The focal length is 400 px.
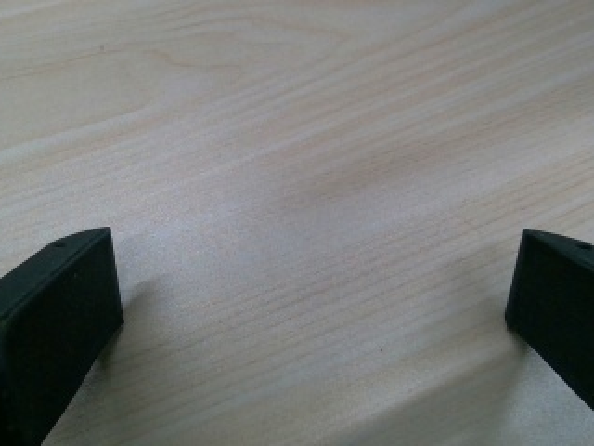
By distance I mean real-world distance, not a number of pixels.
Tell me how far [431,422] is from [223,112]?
0.329 feet

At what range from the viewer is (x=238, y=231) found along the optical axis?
0.107 metres

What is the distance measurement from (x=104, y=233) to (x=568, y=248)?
90 millimetres

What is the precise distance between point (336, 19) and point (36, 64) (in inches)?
4.11

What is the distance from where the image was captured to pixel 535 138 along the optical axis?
125 mm

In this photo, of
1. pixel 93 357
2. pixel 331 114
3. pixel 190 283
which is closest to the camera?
pixel 93 357

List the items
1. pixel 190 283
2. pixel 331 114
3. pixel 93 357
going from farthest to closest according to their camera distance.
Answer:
pixel 331 114 → pixel 190 283 → pixel 93 357

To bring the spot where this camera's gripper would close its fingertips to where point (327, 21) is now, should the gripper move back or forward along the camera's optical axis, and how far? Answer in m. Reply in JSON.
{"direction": "forward", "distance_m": 0.030}

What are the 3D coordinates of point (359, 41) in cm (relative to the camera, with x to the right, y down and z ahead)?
(2.1, -6.2, 14.0)

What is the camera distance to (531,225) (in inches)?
4.39

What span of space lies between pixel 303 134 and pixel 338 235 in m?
0.034

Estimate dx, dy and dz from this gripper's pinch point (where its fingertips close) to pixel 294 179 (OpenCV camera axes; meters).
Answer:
(-0.005, -0.020, 0.001)

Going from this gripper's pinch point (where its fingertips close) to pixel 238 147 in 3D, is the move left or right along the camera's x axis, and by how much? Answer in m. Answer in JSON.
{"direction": "left", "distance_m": 0.021}

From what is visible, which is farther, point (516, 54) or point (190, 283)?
point (516, 54)

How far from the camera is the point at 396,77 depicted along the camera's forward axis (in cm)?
13.3

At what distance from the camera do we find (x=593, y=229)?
0.112 meters

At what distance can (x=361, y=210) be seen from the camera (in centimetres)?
11.1

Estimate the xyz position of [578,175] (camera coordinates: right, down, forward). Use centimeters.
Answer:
(8.1, -1.4, 11.9)

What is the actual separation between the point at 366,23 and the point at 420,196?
7.1 cm

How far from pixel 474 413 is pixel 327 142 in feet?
0.258

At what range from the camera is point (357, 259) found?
10.5 centimetres

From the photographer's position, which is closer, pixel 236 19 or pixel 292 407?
pixel 292 407

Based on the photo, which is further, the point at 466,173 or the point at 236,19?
the point at 236,19

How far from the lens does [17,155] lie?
0.375 ft

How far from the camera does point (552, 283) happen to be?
0.255 ft

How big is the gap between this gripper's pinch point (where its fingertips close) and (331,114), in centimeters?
4.3

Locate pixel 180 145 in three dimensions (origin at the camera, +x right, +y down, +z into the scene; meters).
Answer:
(-0.035, -0.023, 0.118)
